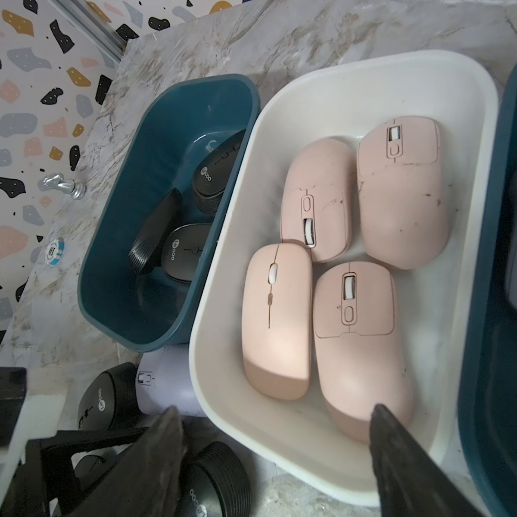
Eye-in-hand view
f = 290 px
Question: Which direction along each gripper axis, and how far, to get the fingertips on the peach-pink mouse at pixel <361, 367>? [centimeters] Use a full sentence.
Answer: The gripper should go 5.1 centimeters right, 4.6 centimeters down and 6.7 centimeters forward.

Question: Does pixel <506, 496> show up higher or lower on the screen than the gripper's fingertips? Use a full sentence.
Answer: In the image, pixel <506, 496> appears lower than the gripper's fingertips.

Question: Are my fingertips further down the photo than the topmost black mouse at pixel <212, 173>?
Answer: Yep.

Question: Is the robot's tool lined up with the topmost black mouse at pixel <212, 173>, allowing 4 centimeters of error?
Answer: Nope

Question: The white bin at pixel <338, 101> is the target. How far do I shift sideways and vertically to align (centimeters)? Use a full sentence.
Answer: The end effector points straight at the white bin after shifting 4.8 centimeters right and 8.9 centimeters up.

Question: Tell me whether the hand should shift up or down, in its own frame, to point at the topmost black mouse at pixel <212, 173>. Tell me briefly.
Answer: It's up in the gripper's frame.

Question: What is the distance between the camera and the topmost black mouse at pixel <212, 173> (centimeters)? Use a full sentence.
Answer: The distance from the camera to the topmost black mouse at pixel <212, 173> is 29.2 centimeters.

